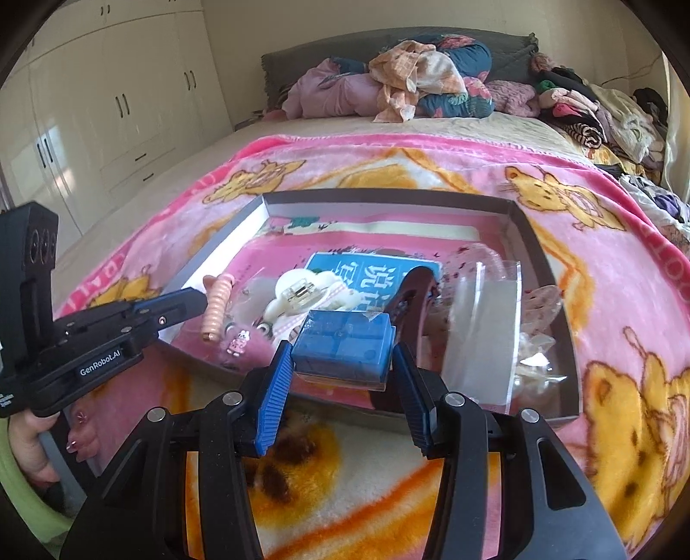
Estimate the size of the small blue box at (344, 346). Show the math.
True size ~ 4.3 cm
Edges: (295, 340), (390, 353)
Size in the image = sqrt((390 - 295)**2 + (353 - 340)**2) = 96 px
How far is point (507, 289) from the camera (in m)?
0.127
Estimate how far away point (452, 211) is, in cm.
25.9
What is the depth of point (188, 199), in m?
0.493
